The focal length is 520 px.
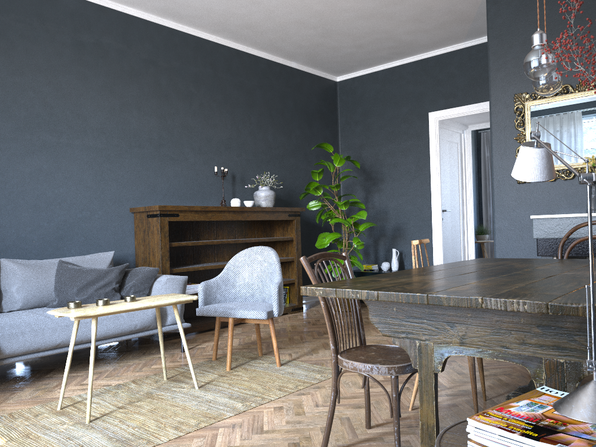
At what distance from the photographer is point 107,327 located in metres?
3.47

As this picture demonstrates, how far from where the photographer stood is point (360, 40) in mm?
5718

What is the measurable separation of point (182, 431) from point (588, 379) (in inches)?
90.2

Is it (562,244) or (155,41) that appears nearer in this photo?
(562,244)

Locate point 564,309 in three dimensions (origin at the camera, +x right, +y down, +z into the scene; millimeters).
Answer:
(637, 186, 1235)

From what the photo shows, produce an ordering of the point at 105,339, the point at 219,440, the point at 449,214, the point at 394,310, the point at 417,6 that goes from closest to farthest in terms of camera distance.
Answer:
1. the point at 394,310
2. the point at 219,440
3. the point at 105,339
4. the point at 417,6
5. the point at 449,214

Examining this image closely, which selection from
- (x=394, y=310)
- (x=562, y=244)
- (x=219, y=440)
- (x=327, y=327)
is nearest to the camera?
(x=394, y=310)

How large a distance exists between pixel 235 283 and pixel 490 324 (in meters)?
2.50

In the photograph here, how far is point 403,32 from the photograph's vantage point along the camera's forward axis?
5.52m

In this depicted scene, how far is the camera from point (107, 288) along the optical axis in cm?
374

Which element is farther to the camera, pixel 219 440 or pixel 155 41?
pixel 155 41

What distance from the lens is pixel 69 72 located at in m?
4.29

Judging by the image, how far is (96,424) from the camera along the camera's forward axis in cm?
252

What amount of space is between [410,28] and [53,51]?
3462 millimetres

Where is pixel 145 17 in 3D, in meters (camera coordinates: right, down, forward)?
(-1.43, -2.01, 4.84)

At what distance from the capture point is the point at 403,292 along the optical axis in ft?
5.02

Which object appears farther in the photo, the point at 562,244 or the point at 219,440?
the point at 562,244

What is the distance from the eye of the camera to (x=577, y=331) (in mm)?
1376

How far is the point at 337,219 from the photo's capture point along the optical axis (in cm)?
564

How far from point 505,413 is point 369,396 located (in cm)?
130

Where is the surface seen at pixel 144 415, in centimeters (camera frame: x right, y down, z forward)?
(-78, 93, 262)

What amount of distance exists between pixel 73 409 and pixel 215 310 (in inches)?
41.8

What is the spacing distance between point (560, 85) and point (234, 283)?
2506mm
